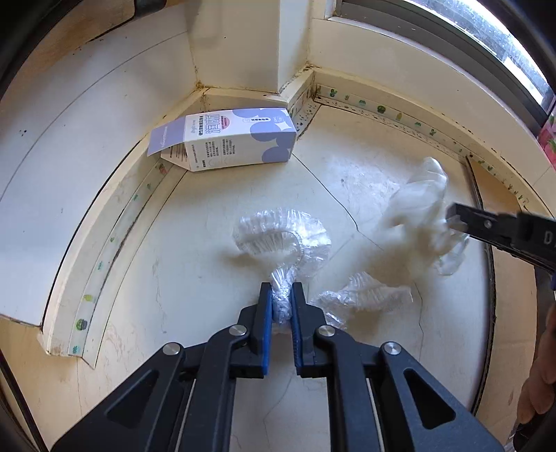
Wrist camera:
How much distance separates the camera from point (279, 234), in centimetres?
13 cm from the camera.
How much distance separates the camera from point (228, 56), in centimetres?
14 cm from the camera.
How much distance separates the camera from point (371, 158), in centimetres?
19 cm from the camera.
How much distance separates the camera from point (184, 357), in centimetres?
6 cm from the camera.
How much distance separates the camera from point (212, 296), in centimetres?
13 cm from the camera.
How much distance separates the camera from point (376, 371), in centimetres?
6 cm from the camera.
